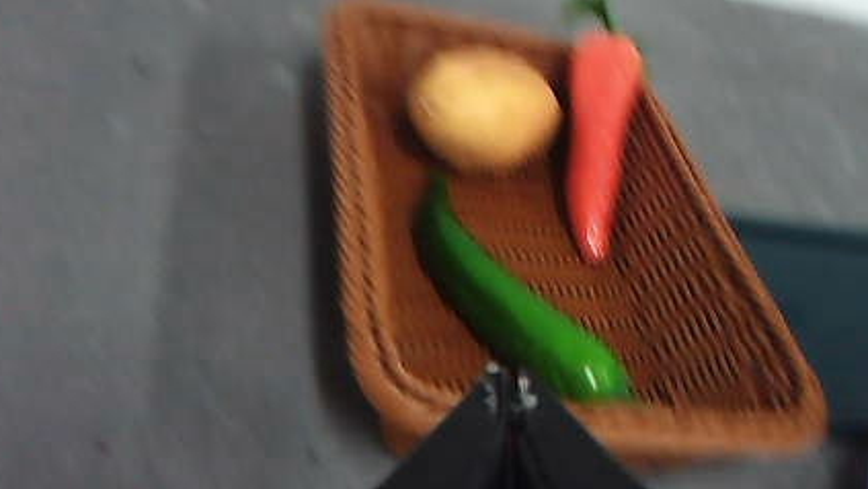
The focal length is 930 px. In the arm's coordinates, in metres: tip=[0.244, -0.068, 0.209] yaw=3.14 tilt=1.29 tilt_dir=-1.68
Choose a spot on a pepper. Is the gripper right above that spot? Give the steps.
Pepper: at (511, 305)
Where the gripper would land: below the picture
Error right in the picture ≈ 0.057 m
Error up in the picture ≈ 0.203 m
Picture right, in the arm's axes = (cos(yaw), sin(yaw)) = (cos(3.14), sin(3.14)) = (-1.000, 0.002)
Picture up, in the arm's axes = (-sin(yaw), cos(yaw)) = (-0.002, -1.000)
Move = error right * picture right + error up * picture up = 0.057 * (-1.000, 0.002) + 0.203 * (-0.002, -1.000) = (-0.057, -0.203) m
New position = tip + move = (0.244, -0.068) + (-0.057, -0.203) = (0.187, -0.271) m
Length of the move = sqrt((-0.057)^2 + (-0.203)^2) = 0.211 m
Lined up (within 0.02 m)? 0.211 >= 0.02, so no
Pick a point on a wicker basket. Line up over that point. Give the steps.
Wicker basket: at (376, 333)
Where the gripper would land: below the picture
Error right in the picture ≈ -0.002 m
Error up in the picture ≈ 0.143 m
Picture right, in the arm's axes = (cos(yaw), sin(yaw)) = (cos(3.14), sin(3.14)) = (-1.000, 0.002)
Picture up, in the arm's axes = (-sin(yaw), cos(yaw)) = (-0.002, -1.000)
Move = error right * picture right + error up * picture up = -0.002 * (-1.000, 0.002) + 0.143 * (-0.002, -1.000) = (0.002, -0.143) m
New position = tip + move = (0.244, -0.068) + (0.002, -0.143) = (0.246, -0.211) m
Length of the move = sqrt(0.002^2 + (-0.143)^2) = 0.143 m
Lined up to begin with (within 0.02 m)? 0.143 >= 0.02, so no
